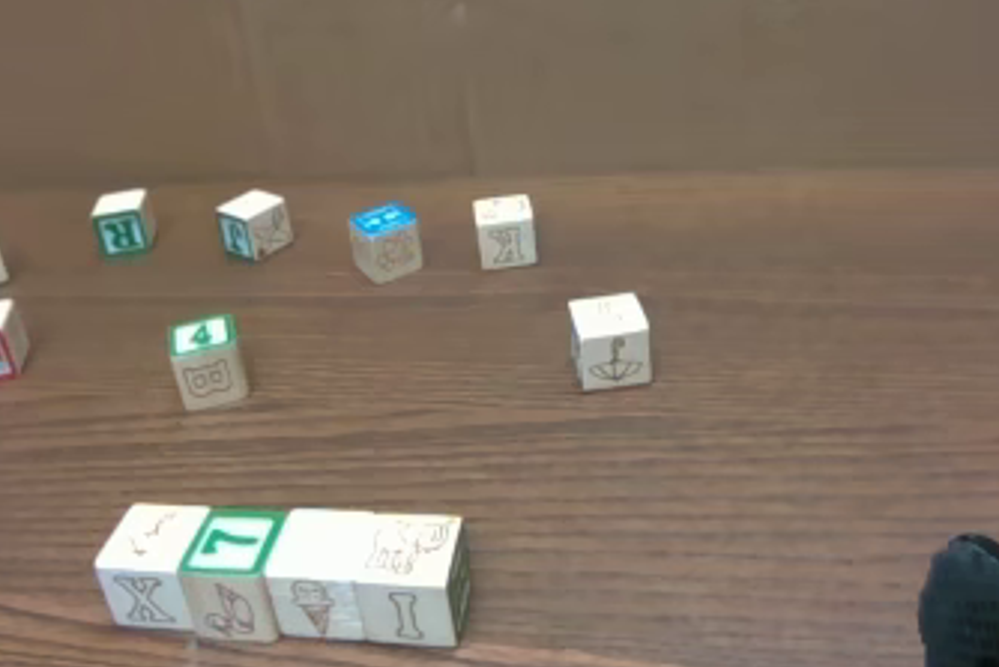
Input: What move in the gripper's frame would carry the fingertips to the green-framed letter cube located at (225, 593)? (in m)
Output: left: 0.076; down: 0.165; forward: 0.161
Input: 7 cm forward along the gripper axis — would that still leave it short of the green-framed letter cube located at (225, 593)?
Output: yes
